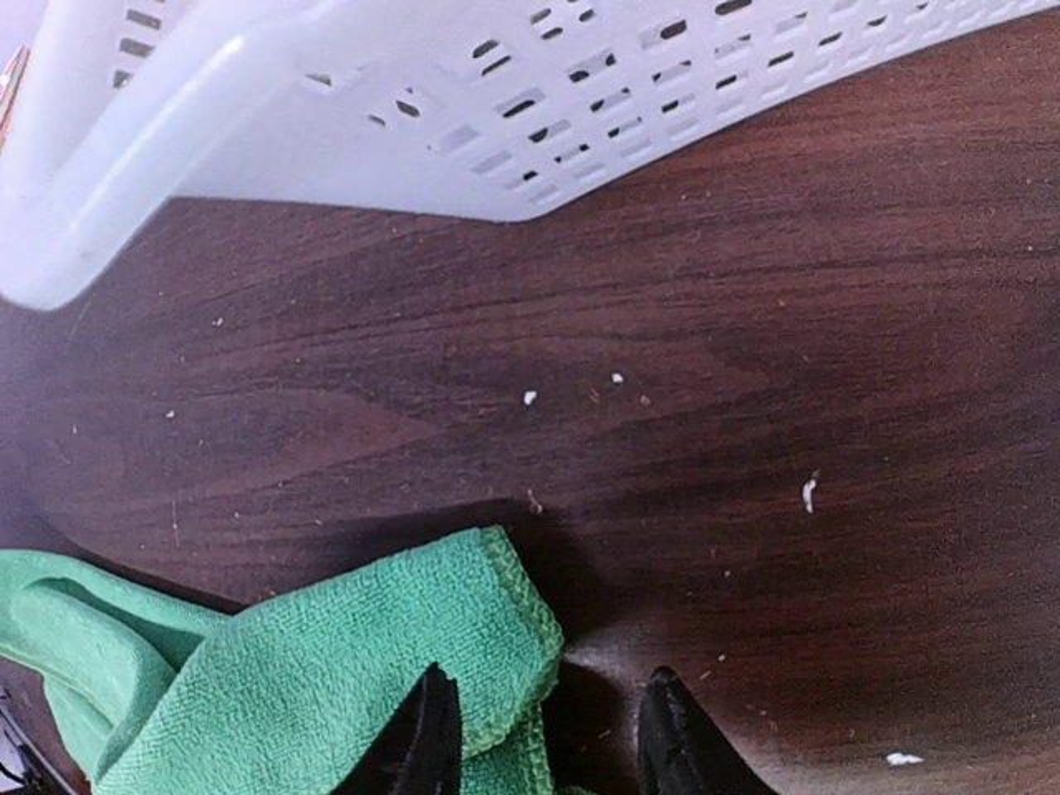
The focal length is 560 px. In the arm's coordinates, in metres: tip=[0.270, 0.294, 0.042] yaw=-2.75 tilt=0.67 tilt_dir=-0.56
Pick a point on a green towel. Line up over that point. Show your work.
Green towel: at (351, 633)
Going straight down, the gripper lands at: (603, 644)
Error right in the picture ≈ -0.049 m
Error up in the picture ≈ 0.004 m
Picture right, in the arm's axes = (cos(yaw), sin(yaw)) = (cos(-2.75), sin(-2.75)) = (-0.924, -0.382)
Picture up, in the arm's axes = (-sin(yaw), cos(yaw)) = (0.382, -0.924)
Move = error right · picture right + error up · picture up = -0.049 · (-0.924, -0.382) + 0.004 · (0.382, -0.924) = (0.047, 0.015) m
Target = tip + move = (0.270, 0.294) + (0.047, 0.015) = (0.317, 0.309) m
Distance to move = √(0.047² + 0.015²) = 0.049 m
Lined up before moving (within 0.02 m)? 0.049 ≥ 0.02, so no
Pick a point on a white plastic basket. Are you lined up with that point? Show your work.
White plastic basket: at (499, 108)
Going straight down, the gripper lands at: (603, 644)
Error right in the picture ≈ 0.006 m (measured parallel to the ground, though from here the point appears left of the landing spot)
Error up in the picture ≈ 0.095 m
Picture right, in the arm's axes = (cos(yaw), sin(yaw)) = (cos(-2.75), sin(-2.75)) = (-0.924, -0.382)
Picture up, in the arm's axes = (-sin(yaw), cos(yaw)) = (0.382, -0.924)
Move = error right · picture right + error up · picture up = 0.006 · (-0.924, -0.382) + 0.095 · (0.382, -0.924) = (0.031, -0.090) m
Target = tip + move = (0.270, 0.294) + (0.031, -0.090) = (0.301, 0.204) m
Distance to move = √(0.031² + (-0.090)²) = 0.095 m
Lined up (within 0.02 m)? 0.095 ≥ 0.02, so no
